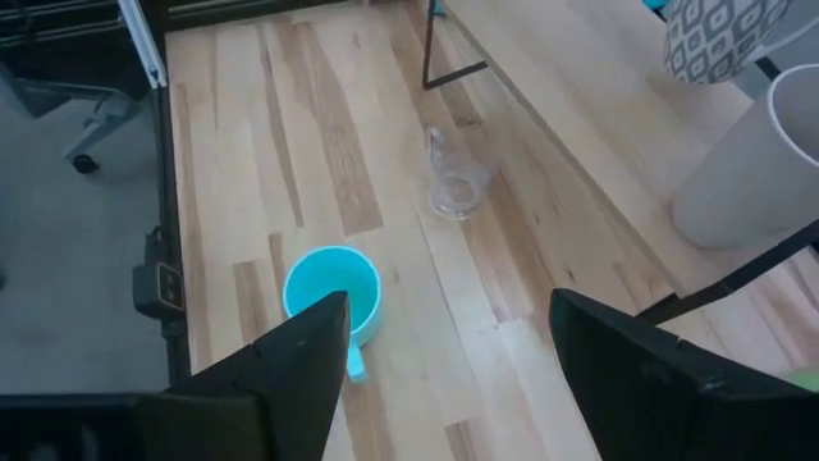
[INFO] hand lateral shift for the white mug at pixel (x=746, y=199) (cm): right by 20.5
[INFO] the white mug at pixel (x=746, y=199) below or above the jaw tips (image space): above
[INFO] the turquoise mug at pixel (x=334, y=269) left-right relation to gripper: left
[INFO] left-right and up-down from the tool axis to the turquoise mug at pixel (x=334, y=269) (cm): left by 8.5 and down by 12.0
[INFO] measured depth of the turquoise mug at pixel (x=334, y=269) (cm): 40.2
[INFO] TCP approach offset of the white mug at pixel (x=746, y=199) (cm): 15.9
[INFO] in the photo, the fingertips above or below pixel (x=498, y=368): above
